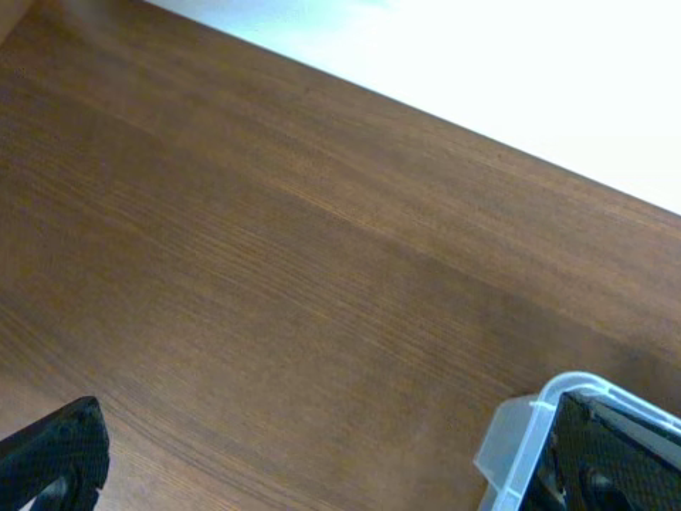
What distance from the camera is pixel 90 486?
0.287ft

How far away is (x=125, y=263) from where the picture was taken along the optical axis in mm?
453

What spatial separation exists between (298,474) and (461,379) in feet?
0.558

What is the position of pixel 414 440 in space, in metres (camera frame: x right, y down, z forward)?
(0.066, 0.166, 0.412)

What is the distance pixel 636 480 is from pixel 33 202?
1.796ft

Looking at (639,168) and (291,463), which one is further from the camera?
(639,168)

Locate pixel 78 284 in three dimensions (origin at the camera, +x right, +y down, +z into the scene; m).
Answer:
(-0.258, 0.029, 0.447)

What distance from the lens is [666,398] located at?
0.423m

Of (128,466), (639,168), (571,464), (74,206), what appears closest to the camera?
(571,464)

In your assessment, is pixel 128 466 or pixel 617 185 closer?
pixel 128 466

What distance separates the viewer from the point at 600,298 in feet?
1.465

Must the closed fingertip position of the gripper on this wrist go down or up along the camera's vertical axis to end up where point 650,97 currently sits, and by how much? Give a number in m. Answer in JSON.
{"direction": "up", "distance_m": 0.158}

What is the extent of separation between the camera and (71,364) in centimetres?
42.7

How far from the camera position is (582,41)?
345 mm

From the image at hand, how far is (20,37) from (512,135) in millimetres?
564

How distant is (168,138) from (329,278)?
0.232 meters

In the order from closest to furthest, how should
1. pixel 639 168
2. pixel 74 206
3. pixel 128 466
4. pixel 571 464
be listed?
1. pixel 571 464
2. pixel 128 466
3. pixel 639 168
4. pixel 74 206

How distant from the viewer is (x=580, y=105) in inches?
15.77

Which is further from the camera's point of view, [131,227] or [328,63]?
[328,63]

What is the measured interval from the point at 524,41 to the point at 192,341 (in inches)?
15.24

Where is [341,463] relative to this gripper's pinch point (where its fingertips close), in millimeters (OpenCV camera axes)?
(3, 150, 312)

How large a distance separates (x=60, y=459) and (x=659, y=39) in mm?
403

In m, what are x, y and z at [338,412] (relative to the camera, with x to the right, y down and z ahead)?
(-0.002, 0.143, 0.418)

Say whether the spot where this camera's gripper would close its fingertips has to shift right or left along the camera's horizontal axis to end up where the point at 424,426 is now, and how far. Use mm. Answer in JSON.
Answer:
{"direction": "right", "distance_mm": 78}

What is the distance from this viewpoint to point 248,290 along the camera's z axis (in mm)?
447

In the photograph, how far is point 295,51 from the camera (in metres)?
0.506

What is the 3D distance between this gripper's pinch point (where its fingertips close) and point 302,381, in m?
0.342
